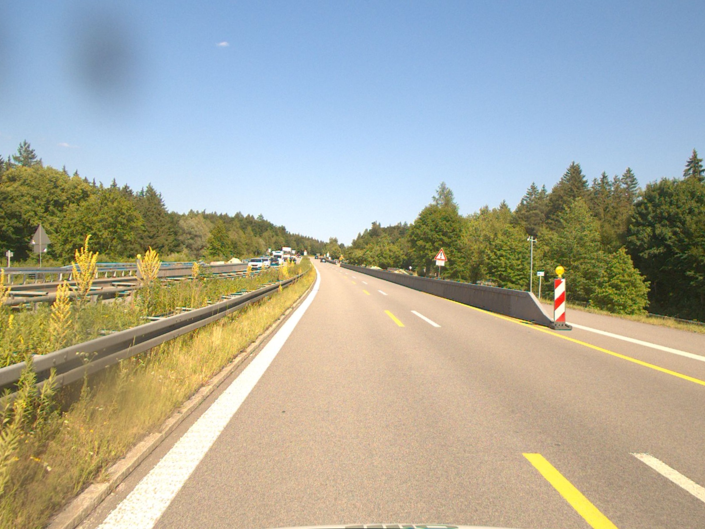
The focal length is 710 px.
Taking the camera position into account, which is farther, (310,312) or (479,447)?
(310,312)

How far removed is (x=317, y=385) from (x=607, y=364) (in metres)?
4.80

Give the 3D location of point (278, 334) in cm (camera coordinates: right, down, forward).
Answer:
(-159, 144, 1546)

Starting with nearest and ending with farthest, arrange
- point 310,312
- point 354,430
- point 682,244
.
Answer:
point 354,430, point 310,312, point 682,244

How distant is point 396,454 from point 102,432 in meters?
2.26

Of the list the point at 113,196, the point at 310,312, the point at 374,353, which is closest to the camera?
the point at 374,353

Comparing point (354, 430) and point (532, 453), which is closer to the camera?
point (532, 453)

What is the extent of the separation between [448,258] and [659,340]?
1941 inches

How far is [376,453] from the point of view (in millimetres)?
5841

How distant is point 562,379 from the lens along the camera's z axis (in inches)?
377

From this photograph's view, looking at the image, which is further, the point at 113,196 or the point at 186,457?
the point at 113,196

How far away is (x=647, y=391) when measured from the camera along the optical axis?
8644 millimetres

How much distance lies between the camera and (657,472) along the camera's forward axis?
5.32m

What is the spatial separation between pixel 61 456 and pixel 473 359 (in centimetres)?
772

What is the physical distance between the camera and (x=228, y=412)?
292 inches

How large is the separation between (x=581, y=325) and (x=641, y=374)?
8490mm

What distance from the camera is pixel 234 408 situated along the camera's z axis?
7604 mm

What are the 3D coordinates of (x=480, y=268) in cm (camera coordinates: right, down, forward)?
(1048, 30, 5784)

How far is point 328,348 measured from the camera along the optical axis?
1297 cm

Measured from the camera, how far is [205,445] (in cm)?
605

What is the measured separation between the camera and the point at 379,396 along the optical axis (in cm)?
828

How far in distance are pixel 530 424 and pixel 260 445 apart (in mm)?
2677

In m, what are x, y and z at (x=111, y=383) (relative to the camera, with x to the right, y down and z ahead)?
(-2.37, 1.11, 7.04)
